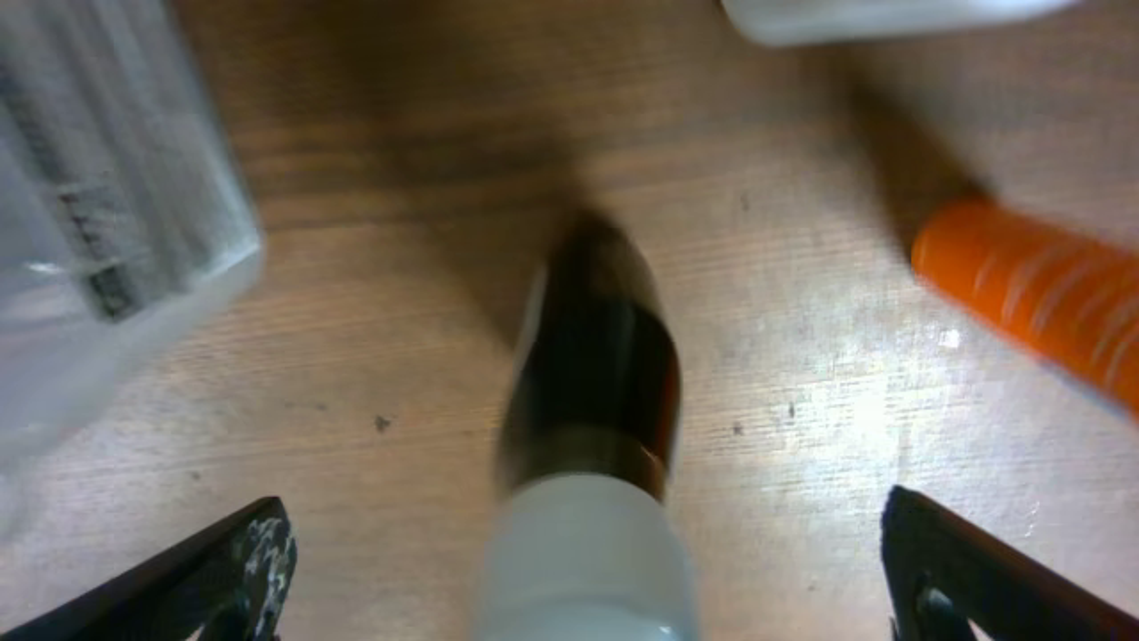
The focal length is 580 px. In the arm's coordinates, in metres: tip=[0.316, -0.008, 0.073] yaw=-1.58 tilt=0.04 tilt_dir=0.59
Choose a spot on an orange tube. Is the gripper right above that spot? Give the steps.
Orange tube: at (1045, 282)
Spot straight below the gripper: (571, 325)
Offset right in the picture ≈ 0.098 m
Offset up in the picture ≈ 0.031 m
Picture right, in the arm's axes = (cos(yaw), sin(yaw)) = (cos(-1.58), sin(-1.58)) = (-0.009, -1.000)
Picture up, in the arm's axes = (-sin(yaw), cos(yaw)) = (1.000, -0.009)
Move = offset right × picture right + offset up × picture up = 0.098 × (-0.009, -1.000) + 0.031 × (1.000, -0.009) = (0.030, -0.098) m
Goal = tip + move = (0.316, -0.008) + (0.030, -0.098) = (0.346, -0.106) m
Distance to move = √(0.030² + (-0.098)²) = 0.102 m
Lined up (within 0.02 m)? 0.102 ≥ 0.02, so no
